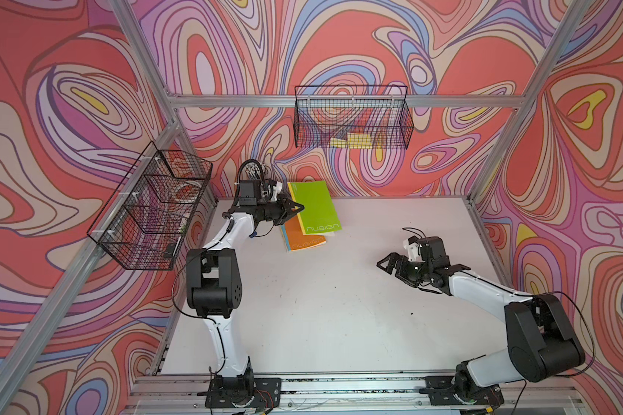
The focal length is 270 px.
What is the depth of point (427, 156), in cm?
111.0
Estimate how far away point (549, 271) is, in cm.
82.7
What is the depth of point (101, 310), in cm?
66.5
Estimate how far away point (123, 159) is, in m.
0.726
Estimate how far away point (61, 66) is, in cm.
55.5
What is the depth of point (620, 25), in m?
0.627
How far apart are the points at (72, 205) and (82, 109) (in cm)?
22.0
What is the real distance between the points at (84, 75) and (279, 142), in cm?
56.7
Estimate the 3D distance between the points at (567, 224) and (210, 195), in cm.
128.6
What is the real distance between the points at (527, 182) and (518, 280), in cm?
34.9
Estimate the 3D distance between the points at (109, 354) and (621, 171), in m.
1.308
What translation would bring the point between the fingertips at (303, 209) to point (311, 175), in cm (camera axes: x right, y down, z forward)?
0.7, -16.0, 24.7
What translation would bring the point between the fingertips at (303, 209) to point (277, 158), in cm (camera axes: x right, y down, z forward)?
-12.5, -21.6, 17.5
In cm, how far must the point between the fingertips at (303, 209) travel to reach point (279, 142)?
31.6
